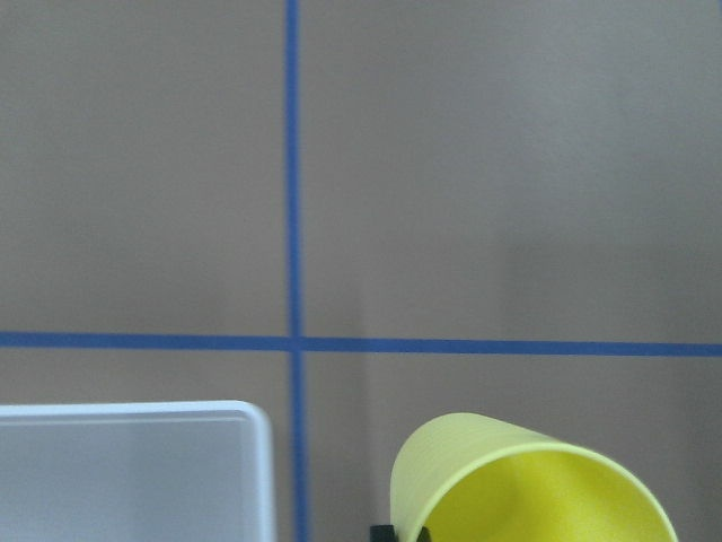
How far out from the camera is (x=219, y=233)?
14.91 inches

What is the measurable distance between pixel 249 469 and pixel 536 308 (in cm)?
23.9

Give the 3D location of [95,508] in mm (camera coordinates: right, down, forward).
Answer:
(-170, 150, 334)

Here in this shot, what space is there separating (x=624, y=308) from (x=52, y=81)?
464mm

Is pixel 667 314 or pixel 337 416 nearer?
pixel 337 416

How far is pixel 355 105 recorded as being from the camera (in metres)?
0.41

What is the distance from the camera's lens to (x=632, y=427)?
396 millimetres

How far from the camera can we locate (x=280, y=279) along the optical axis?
379mm

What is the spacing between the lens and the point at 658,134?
0.45 meters

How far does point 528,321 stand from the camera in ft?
1.31

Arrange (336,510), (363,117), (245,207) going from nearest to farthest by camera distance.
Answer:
(336,510) → (245,207) → (363,117)

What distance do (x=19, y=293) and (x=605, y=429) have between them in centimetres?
42.7

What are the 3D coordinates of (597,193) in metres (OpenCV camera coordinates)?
(0.193, -0.066, 0.429)

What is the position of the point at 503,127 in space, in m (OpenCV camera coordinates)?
(0.116, -0.120, 0.427)

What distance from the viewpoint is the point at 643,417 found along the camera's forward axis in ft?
1.31

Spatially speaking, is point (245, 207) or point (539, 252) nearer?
point (245, 207)

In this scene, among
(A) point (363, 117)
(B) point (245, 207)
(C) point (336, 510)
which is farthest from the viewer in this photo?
(A) point (363, 117)

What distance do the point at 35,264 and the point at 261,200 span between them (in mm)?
159

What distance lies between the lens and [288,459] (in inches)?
14.06

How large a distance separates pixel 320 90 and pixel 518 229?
189 millimetres

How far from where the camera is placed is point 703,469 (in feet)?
1.30

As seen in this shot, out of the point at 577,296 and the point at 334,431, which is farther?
the point at 577,296

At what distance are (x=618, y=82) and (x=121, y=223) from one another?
0.42 meters
